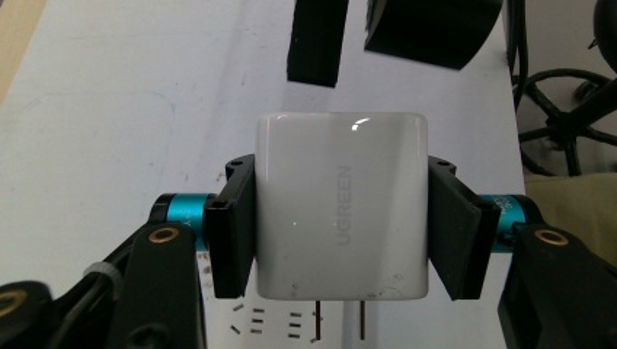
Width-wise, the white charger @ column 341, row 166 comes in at 4.7 centimetres.
